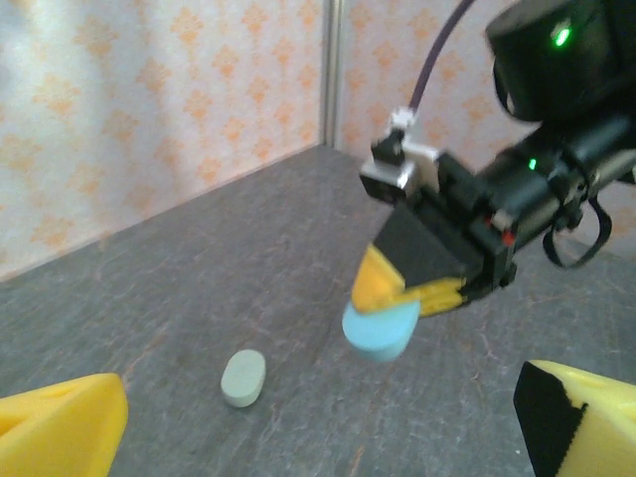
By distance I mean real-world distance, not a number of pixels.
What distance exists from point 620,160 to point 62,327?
578 mm

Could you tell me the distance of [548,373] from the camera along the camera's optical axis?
0.272 ft

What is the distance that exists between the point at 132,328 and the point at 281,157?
0.531m

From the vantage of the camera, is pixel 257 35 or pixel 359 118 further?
pixel 359 118

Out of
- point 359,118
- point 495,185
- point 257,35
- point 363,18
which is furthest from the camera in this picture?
point 359,118

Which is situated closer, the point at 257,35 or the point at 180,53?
the point at 180,53

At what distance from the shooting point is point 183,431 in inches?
15.06

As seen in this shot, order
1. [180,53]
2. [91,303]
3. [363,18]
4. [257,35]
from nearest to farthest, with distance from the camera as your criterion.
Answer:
1. [91,303]
2. [180,53]
3. [257,35]
4. [363,18]

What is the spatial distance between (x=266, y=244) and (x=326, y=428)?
31.4cm

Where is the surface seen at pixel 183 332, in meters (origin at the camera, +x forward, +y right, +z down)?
(0.482, -0.160, 0.115)

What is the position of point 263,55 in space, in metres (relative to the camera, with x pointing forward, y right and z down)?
(0.753, -0.095, -0.357)

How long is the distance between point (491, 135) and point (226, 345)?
60.5 cm

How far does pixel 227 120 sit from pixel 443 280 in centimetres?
63.4

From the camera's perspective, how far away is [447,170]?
0.229 metres

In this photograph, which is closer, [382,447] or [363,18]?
[382,447]

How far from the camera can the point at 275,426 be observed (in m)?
0.390

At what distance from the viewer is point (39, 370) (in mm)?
433

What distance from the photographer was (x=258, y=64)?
75.4 centimetres

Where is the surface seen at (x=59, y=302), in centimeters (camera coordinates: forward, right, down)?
(51.7, -33.9, 8.4)

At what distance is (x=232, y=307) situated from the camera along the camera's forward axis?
0.518 meters

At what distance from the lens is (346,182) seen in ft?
2.653

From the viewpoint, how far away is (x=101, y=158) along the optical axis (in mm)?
601

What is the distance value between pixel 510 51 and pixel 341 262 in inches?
16.34
